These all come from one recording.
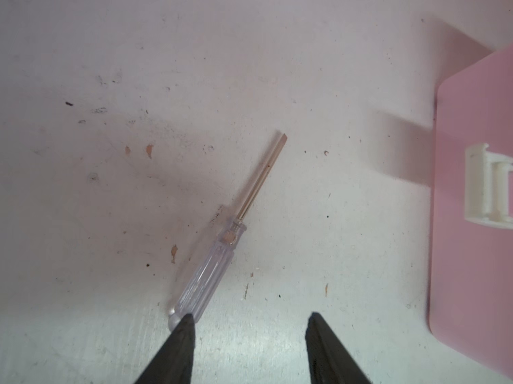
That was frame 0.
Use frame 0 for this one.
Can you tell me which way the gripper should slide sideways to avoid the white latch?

Left

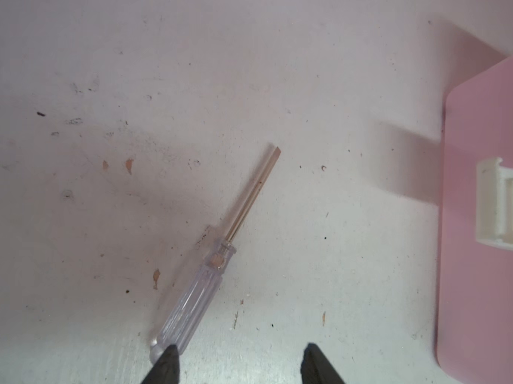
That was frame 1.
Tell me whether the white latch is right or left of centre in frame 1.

Right

